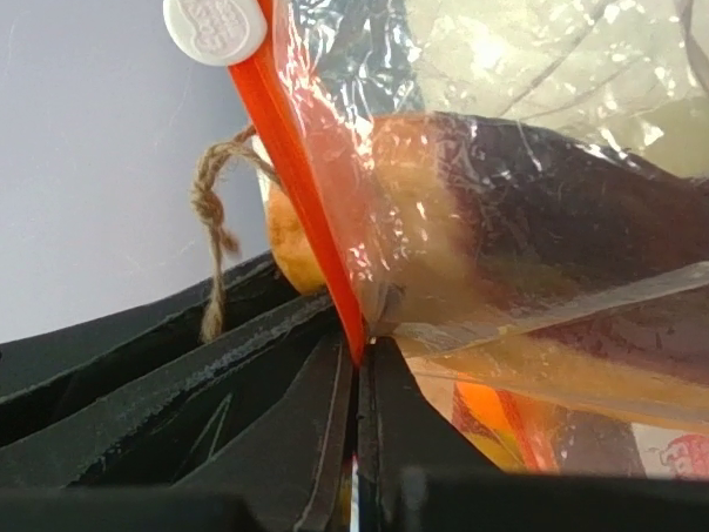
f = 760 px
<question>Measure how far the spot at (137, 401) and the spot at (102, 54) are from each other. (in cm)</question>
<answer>~69.5 cm</answer>
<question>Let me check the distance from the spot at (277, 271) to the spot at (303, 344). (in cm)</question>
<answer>~1.5 cm</answer>
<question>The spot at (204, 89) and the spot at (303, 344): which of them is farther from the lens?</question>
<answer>the spot at (204, 89)</answer>
